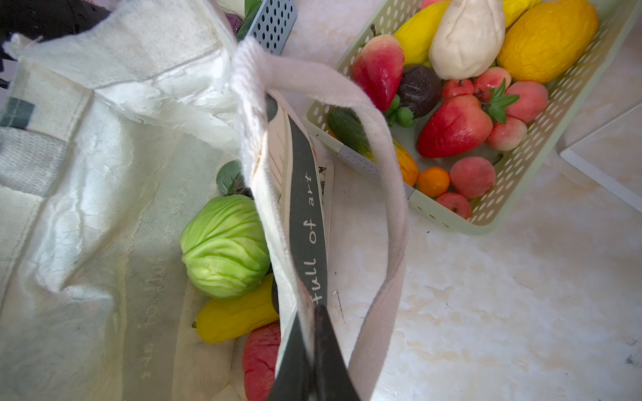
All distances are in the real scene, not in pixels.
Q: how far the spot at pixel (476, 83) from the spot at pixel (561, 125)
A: About 106 mm.
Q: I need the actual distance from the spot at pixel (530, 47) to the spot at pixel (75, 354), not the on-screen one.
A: About 459 mm.
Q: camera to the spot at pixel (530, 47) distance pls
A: About 226 mm.
